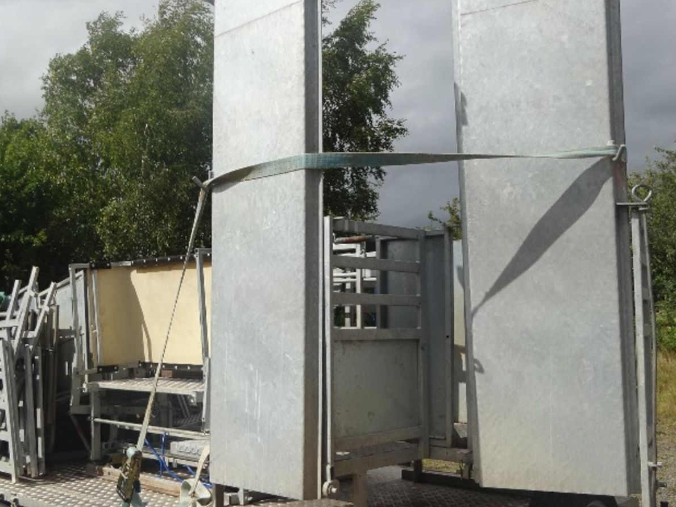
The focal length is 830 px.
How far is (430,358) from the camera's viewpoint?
4329 millimetres

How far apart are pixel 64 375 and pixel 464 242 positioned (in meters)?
3.89

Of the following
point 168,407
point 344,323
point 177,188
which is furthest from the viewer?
point 177,188

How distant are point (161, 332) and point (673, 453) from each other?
744 cm

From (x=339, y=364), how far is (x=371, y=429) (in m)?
0.40

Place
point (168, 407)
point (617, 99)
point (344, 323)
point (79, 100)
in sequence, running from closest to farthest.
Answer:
point (617, 99) < point (344, 323) < point (168, 407) < point (79, 100)

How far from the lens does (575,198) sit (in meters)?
3.77

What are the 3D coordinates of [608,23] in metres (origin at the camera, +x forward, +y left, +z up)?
(3.81, -1.20, 1.02)

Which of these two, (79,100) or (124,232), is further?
(79,100)

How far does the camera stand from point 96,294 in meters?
6.40

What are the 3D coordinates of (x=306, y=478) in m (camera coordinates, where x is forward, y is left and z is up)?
(3.71, 0.14, -1.01)

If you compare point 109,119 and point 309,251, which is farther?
point 109,119

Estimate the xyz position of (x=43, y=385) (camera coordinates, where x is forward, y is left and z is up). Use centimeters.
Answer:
(600, 216, -96)

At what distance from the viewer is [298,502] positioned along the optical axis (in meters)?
5.13

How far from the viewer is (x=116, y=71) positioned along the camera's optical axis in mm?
22583

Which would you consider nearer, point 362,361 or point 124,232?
point 362,361

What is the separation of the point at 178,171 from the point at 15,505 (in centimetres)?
1201

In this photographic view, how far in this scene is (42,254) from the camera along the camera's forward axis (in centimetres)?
1797

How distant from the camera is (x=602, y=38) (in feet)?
12.4

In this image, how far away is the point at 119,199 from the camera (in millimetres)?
18408

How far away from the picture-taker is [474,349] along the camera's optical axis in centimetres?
393

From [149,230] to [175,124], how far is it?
2230mm

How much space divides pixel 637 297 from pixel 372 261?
1.22m
